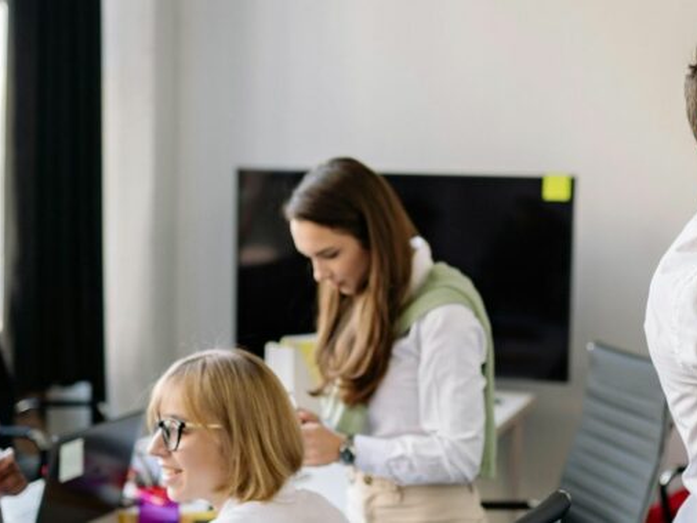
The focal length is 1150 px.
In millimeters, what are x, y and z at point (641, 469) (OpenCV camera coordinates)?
(716, 510, 2803)

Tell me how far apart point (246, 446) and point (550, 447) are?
2570 mm

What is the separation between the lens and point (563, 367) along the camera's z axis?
391cm

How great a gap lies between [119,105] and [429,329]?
2615 millimetres

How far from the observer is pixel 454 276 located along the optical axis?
2.31 metres

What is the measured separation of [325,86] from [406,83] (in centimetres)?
34

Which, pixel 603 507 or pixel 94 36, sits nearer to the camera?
pixel 603 507

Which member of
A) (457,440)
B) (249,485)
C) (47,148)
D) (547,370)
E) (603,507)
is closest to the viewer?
(249,485)

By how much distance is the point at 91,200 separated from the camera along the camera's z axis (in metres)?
4.85

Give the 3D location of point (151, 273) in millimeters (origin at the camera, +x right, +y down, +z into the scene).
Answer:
(-774, 49, 4564)

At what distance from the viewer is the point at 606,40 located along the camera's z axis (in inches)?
155

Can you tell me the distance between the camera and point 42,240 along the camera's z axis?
4.67 m

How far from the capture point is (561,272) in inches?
152

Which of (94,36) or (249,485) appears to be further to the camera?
(94,36)

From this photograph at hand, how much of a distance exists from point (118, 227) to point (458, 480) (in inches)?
103

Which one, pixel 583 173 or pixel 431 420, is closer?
pixel 431 420

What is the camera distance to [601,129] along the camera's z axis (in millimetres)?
3976

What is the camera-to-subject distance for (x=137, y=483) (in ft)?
9.17

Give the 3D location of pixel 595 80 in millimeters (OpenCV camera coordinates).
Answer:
(856, -627, 3973)

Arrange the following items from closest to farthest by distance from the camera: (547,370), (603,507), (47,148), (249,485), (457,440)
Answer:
(249,485)
(457,440)
(603,507)
(547,370)
(47,148)

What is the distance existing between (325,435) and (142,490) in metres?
0.69

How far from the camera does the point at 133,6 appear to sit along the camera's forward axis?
4.44m

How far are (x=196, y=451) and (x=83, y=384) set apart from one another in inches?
130
